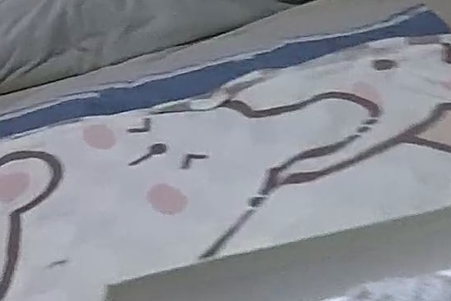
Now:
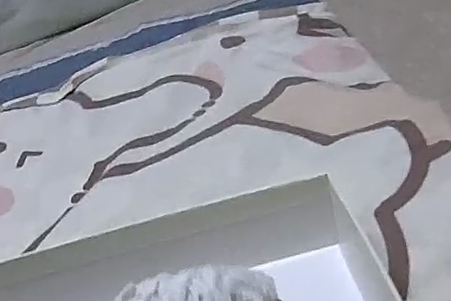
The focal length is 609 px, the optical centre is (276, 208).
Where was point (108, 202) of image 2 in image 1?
[290, 207]
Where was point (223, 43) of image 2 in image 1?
[375, 65]
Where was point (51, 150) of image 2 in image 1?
[217, 154]
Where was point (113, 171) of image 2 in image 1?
[290, 178]
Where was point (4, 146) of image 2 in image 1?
[164, 147]
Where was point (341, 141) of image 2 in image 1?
out of view
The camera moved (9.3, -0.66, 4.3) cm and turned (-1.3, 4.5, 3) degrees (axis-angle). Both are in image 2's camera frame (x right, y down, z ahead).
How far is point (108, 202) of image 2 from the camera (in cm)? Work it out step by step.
Match in image 1: (290, 207)
Lens distortion: too large to triangulate
Estimated depth ≈ 42.1 cm
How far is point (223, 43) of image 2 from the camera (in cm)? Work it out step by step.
Match in image 1: (375, 65)
Lens distortion: too large to triangulate
Estimated depth ≈ 55.7 cm
